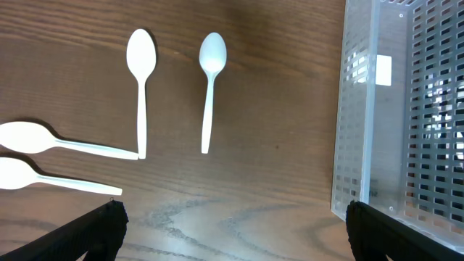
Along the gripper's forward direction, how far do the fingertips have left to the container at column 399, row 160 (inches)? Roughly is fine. 9
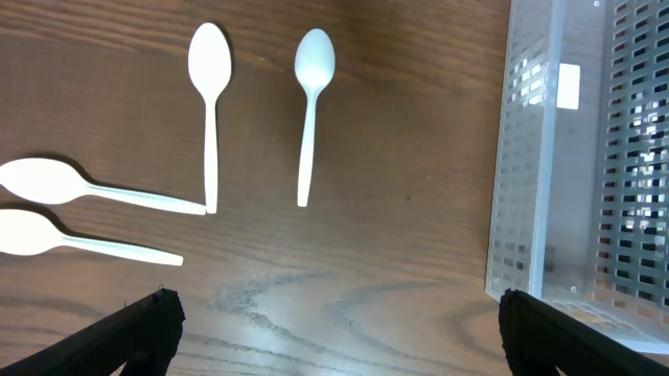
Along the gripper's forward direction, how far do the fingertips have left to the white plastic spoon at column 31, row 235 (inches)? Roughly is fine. 7
